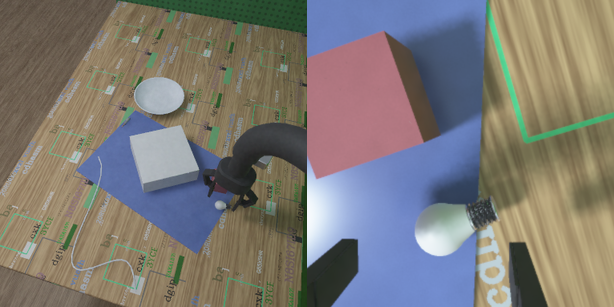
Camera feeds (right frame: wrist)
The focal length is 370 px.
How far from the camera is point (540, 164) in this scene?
0.640 feet

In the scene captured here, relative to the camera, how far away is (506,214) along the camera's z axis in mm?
200

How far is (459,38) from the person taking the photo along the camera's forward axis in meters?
0.189

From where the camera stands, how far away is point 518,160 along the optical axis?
0.196m

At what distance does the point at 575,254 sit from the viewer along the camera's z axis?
19.9cm

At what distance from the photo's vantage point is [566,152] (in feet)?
0.633

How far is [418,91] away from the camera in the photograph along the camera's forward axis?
174 millimetres

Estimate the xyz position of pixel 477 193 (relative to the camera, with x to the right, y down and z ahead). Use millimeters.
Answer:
(10, 22, 197)

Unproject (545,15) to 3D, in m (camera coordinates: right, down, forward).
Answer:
(0.045, -0.072, 0.186)

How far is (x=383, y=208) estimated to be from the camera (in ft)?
0.666

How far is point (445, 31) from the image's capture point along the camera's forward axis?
18.9 centimetres
